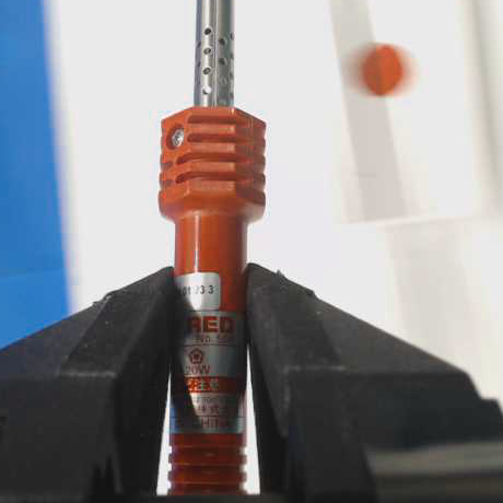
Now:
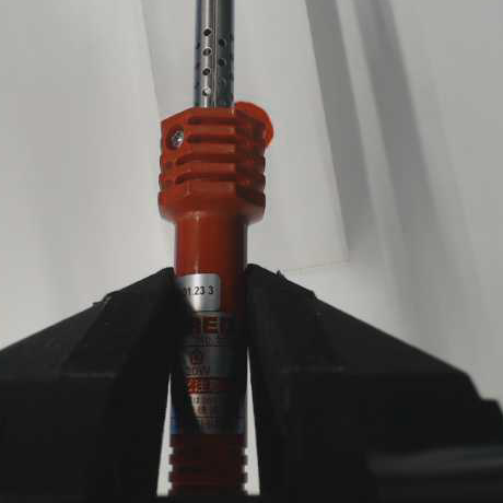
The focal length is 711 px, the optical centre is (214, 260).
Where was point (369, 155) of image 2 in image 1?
[500, 102]
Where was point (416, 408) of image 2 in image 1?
on the gripper
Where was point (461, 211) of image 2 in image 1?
out of view
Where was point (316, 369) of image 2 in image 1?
on the gripper
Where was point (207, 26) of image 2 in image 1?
moved
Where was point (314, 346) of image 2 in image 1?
on the gripper
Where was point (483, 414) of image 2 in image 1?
on the gripper
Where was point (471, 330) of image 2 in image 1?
out of view
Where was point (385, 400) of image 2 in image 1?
on the gripper
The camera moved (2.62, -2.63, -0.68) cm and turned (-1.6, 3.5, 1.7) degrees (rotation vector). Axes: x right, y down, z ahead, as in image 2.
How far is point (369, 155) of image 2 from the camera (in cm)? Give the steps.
In image 1: (500, 102)
Lens distortion: small
Corrected for the turn = (500, 102) rotated by (1.6, -3.5, -1.7) degrees = (447, 77)
Disparity in x = 447 − 369 = 78 px
Pixels from centre = 447 − 214 = 233 px
Depth = (focal length × move right − pixels from centre × move ahead) / disparity = (711 × 2.62 − 233 × (-0.68)) / 78 = (1862.82 − (-158.44)) / 78 = 2021.26 / 78 = 25.9 cm
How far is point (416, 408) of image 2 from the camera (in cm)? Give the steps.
In image 1: it moves with the camera, so can't triangulate
Depth by eye ≈ 7.8 cm
